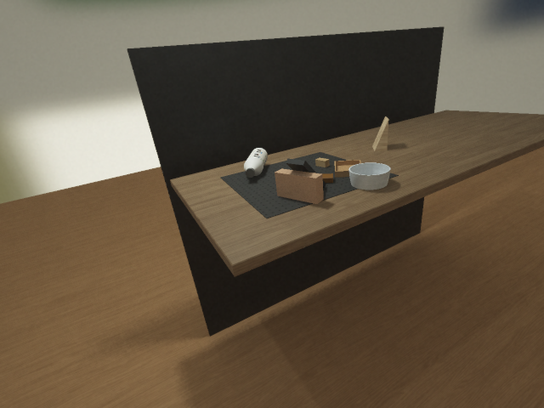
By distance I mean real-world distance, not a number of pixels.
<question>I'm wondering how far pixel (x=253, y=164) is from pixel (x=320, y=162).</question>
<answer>Around 0.234 meters.</answer>
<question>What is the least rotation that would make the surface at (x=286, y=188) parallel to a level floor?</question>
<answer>Around 90°.</answer>
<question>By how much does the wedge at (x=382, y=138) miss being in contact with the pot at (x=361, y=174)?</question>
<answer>Around 0.294 meters.</answer>
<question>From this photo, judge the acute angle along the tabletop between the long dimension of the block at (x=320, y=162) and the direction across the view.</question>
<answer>Around 49°.</answer>
